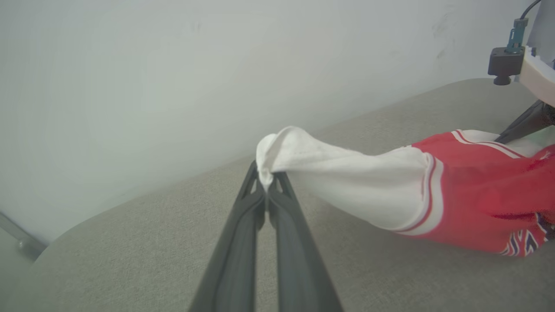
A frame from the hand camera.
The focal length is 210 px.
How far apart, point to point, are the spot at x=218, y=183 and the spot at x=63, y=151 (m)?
0.431m
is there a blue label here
no
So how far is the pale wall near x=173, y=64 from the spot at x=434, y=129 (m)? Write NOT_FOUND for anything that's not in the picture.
0.549m
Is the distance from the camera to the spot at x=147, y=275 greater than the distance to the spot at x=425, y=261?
yes
